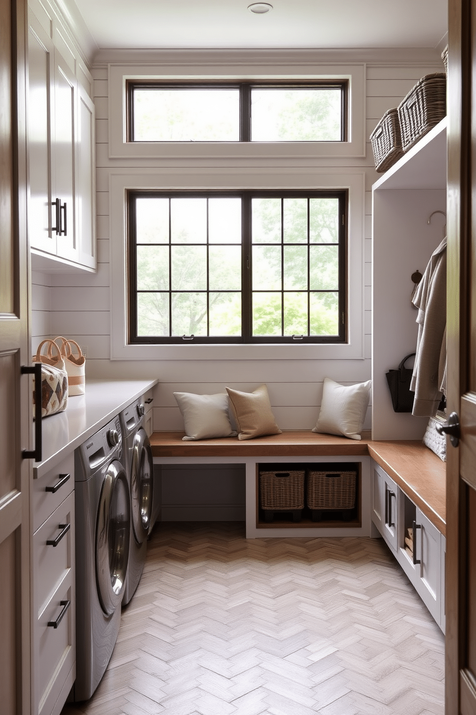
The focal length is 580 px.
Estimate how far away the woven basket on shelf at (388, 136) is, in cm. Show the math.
Opposite edges: (396, 108), (378, 172)
Real size ≈ 36.5 cm
Size in pixels = √((396 − 378)² + (172 − 108)²) = 66 px
Distance = focal length × real size ÷ size in pixels = 580 × 36.5 ÷ 66 = 320.8 cm
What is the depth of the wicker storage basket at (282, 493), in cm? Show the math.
Opposite edges: (294, 470), (294, 521)
Real size ≈ 31.4 cm
Size in pixels = 521 − 470 = 51 px
Distance = focal length × real size ÷ size in pixels = 580 × 31.4 ÷ 51 = 357.1 cm
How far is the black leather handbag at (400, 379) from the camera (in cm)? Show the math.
Opposite edges: (410, 353), (408, 412)
Real size ≈ 35.3 cm
Size in pixels = √((410 − 408)² + (412 − 353)²) = 59 px
Distance = focal length × real size ÷ size in pixels = 580 × 35.3 ÷ 59 = 347.0 cm
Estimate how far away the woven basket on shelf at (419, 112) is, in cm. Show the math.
Opposite edges: (445, 73), (404, 152)
Real size ≈ 38.0 cm
Size in pixels = √((445 − 404)² + (152 − 73)²) = 89 px
Distance = focal length × real size ÷ size in pixels = 580 × 38.0 ÷ 89 = 247.6 cm
